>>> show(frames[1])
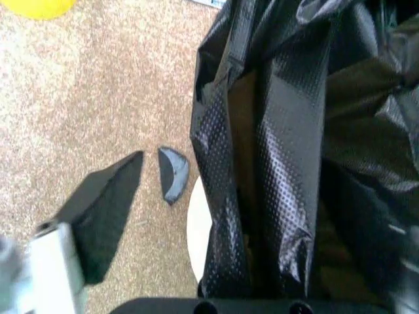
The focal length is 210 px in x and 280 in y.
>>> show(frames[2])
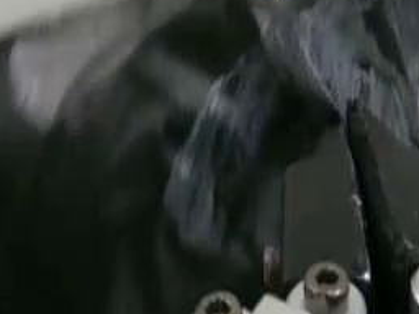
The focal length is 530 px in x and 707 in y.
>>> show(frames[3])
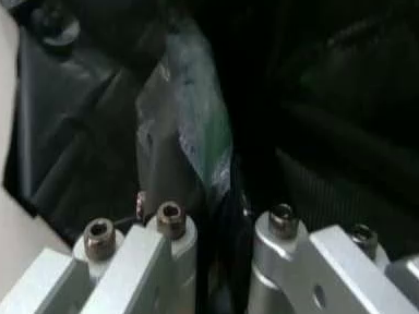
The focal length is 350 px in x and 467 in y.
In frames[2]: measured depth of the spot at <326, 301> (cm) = 8
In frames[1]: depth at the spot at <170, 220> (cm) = 32
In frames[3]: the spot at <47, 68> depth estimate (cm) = 42
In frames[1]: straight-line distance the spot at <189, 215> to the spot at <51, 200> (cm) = 18
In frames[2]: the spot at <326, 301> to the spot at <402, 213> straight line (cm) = 3
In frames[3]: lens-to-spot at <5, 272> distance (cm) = 38
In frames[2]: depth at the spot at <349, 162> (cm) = 12
